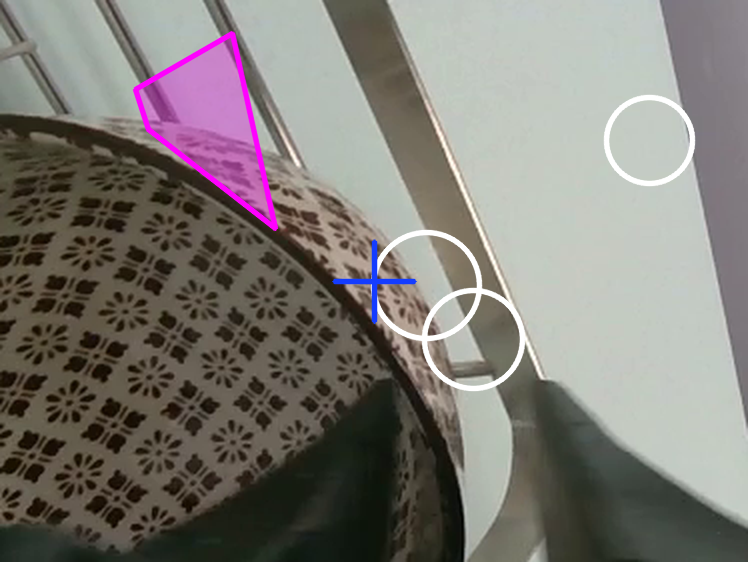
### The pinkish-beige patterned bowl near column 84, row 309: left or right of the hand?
left

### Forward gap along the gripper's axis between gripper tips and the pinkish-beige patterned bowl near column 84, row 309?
0.6 inches

